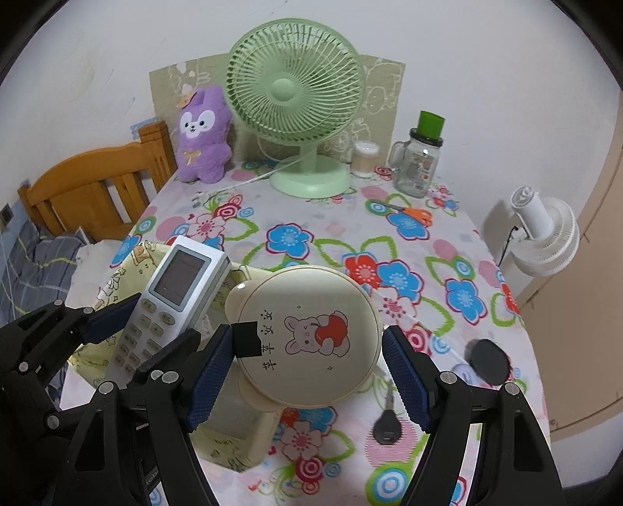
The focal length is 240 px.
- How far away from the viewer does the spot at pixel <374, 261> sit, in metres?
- It's about 0.342 m away.
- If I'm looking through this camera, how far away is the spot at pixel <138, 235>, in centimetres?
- Looks like 36.1 cm.
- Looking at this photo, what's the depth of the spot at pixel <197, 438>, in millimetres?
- 115 mm.
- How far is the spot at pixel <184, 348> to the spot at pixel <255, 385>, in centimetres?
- I'd say 4.9 cm.
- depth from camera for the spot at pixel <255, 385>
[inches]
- Around 3.9 in.
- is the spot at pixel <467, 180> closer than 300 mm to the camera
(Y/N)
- N
